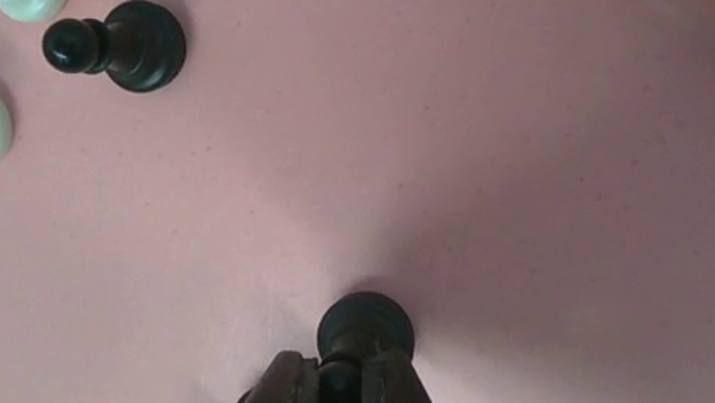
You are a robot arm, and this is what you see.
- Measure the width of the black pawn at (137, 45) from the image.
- 12 mm
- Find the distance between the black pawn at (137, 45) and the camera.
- 107 mm
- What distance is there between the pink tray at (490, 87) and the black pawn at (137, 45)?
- 56 mm
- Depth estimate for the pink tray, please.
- 99 mm
